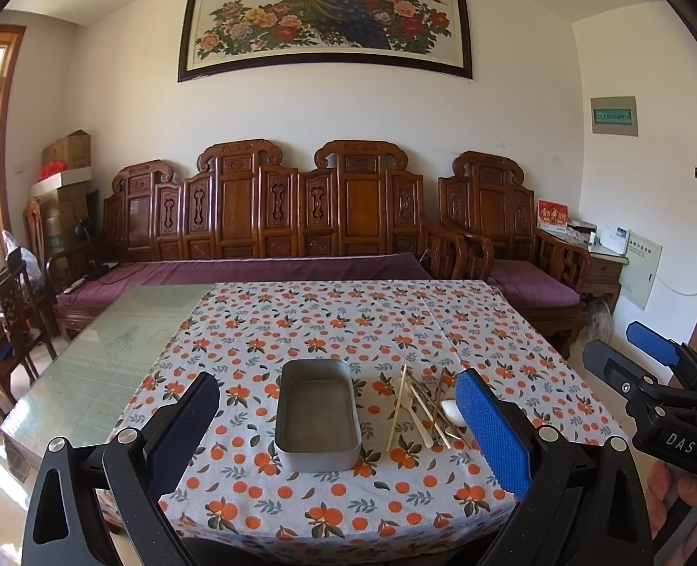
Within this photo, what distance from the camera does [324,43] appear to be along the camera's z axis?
50.06 inches

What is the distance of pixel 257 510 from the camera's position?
28.9cm

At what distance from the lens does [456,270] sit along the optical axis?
1.12 m

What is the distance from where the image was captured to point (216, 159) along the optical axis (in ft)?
4.84

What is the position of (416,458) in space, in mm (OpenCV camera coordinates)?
(106, 268, 382)

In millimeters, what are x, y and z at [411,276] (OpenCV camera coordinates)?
(292, -31, 1341)

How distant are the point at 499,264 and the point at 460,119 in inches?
35.64

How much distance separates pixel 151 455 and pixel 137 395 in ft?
1.88

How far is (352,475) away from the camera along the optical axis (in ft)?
1.17

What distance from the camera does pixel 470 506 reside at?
292mm

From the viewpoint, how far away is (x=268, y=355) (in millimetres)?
617

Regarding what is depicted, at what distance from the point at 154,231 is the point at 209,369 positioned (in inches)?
56.33

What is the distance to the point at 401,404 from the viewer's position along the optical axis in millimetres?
492

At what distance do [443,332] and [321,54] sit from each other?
63.28 inches

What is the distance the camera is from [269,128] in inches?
57.91

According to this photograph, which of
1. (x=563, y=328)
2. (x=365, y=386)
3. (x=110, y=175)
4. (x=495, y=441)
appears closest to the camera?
(x=495, y=441)

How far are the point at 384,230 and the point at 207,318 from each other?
112.0cm

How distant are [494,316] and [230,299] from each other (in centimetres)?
80.5

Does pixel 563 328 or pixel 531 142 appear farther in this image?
pixel 531 142

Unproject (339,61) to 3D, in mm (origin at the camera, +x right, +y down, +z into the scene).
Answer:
(-38, -1275, 1329)

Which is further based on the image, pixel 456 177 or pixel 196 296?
pixel 456 177

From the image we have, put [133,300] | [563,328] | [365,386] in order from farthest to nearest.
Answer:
[563,328] → [133,300] → [365,386]

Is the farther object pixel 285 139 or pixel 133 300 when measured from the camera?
pixel 285 139
